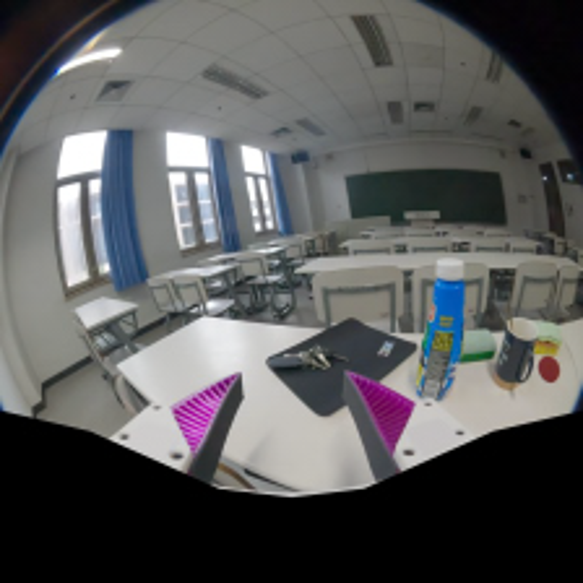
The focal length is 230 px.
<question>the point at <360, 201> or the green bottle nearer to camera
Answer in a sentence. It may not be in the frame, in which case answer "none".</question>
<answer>none</answer>
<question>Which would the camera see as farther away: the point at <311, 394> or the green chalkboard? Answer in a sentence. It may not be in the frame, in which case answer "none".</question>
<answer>The green chalkboard is more distant.</answer>
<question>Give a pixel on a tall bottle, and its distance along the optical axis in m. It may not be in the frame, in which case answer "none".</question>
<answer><446, 331>, 0.24 m</answer>
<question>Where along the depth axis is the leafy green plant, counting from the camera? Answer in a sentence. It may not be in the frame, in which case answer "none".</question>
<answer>none</answer>
